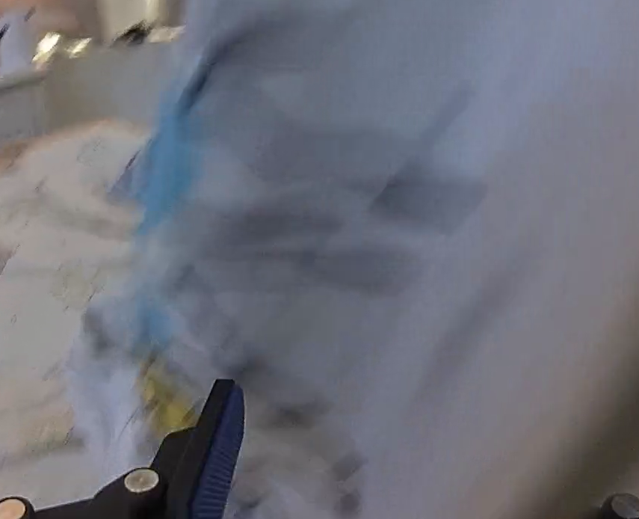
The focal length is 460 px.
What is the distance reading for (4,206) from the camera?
1.613 feet

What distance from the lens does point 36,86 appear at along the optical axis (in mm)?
1025

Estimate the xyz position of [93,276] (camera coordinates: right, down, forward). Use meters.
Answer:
(-0.221, 0.016, 0.413)

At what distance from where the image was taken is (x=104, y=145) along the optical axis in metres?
0.570

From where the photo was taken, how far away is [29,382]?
29.9 centimetres

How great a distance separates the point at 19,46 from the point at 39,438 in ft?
3.945

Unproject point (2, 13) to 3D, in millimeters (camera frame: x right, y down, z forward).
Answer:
(-1056, -827, 1105)

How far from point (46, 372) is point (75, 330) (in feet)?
0.170

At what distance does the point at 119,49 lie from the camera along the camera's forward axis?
4.534 ft

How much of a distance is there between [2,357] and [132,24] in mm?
1543

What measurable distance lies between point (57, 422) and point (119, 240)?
0.732ft

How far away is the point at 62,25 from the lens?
1.276 m

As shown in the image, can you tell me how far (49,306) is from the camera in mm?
377

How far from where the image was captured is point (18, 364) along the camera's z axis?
31.4cm

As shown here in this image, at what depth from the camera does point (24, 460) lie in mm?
237

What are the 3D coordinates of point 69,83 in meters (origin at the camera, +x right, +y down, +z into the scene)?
(-0.849, -0.602, 1.320)
